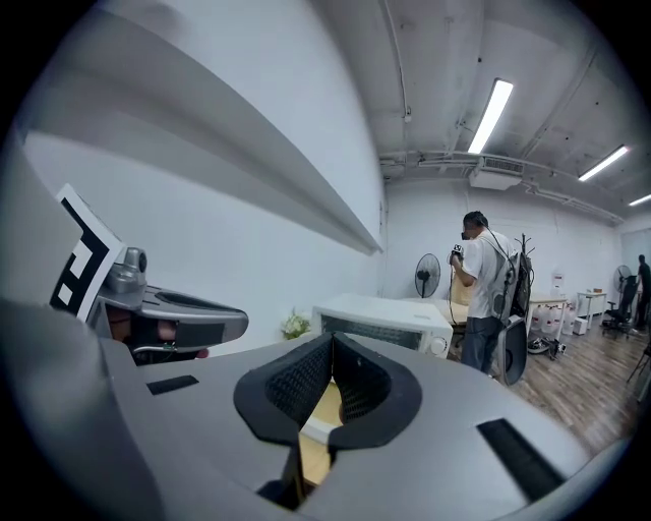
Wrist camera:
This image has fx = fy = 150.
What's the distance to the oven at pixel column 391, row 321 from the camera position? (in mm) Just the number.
390
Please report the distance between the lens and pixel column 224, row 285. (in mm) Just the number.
380
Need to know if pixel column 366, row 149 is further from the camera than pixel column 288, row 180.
yes
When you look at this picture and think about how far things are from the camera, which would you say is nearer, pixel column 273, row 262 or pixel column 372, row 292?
pixel column 273, row 262
